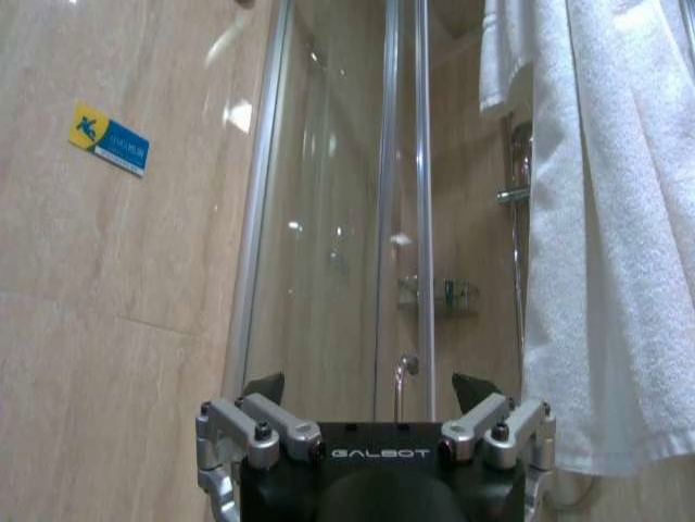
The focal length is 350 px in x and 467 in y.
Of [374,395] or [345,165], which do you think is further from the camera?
[345,165]

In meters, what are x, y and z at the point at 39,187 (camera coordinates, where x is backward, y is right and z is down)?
(-0.546, -0.485, -0.093)

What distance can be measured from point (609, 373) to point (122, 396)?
0.71m

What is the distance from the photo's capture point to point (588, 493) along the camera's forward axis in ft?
3.28

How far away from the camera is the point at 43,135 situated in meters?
0.56

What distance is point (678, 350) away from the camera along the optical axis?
12.35 inches

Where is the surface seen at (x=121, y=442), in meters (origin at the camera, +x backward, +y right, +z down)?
(-0.590, -0.387, 0.219)

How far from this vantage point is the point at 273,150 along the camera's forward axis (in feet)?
2.89

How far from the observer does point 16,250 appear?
1.705 feet

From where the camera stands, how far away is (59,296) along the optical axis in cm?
55.0

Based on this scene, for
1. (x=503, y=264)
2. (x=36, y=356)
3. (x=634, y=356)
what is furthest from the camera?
(x=503, y=264)

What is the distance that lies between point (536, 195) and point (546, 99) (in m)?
0.09

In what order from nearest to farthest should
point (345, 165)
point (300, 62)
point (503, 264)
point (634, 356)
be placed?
point (634, 356)
point (345, 165)
point (300, 62)
point (503, 264)

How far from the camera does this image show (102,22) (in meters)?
0.65

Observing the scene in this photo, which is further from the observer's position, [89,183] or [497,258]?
[497,258]

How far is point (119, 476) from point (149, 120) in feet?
1.58

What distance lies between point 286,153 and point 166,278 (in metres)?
0.36

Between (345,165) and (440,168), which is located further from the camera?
(440,168)

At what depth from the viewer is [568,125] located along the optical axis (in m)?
0.43

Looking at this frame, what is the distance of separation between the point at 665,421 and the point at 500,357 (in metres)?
0.97

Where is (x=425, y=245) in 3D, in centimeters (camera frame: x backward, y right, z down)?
(-56.8, 11.6, -2.7)

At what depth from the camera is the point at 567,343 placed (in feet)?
1.34

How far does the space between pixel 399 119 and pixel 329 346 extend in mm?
331
